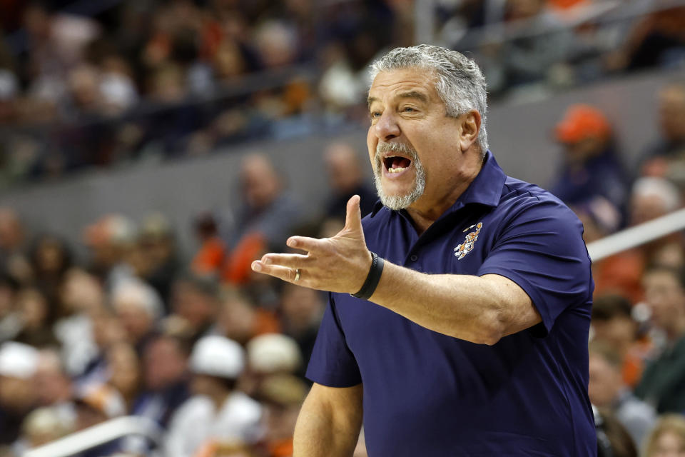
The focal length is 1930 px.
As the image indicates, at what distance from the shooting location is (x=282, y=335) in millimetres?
12672

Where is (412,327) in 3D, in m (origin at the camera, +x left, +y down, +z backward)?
(-0.16, 0.23, -4.53)

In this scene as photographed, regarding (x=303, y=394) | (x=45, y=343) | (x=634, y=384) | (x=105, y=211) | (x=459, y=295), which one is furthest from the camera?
(x=105, y=211)

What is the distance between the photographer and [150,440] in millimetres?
11016

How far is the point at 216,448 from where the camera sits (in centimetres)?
1013

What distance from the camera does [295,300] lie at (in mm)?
12648

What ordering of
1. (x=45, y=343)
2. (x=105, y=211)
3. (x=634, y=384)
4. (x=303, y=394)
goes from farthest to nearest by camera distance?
(x=105, y=211) > (x=45, y=343) > (x=303, y=394) > (x=634, y=384)

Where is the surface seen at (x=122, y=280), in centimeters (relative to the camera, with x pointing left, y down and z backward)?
(192, 45, -1683)

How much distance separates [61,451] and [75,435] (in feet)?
0.75

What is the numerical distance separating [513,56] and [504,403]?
965cm

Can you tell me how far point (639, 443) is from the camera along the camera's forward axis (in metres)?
8.30

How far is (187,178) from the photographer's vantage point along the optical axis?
18.3 m

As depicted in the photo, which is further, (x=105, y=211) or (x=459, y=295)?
(x=105, y=211)

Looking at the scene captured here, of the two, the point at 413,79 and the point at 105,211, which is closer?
the point at 413,79

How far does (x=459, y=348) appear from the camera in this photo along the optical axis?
4.36 meters

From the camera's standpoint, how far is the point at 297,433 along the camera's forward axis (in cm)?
520

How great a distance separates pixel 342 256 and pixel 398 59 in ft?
3.57

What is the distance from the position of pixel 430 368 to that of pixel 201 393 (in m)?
7.79

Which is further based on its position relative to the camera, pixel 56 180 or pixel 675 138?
pixel 56 180

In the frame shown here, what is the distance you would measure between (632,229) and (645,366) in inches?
48.9

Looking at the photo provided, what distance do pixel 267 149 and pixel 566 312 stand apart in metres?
12.7

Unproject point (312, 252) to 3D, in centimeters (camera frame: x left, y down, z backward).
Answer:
(6, 5, -376)

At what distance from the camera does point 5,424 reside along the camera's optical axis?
14.3m
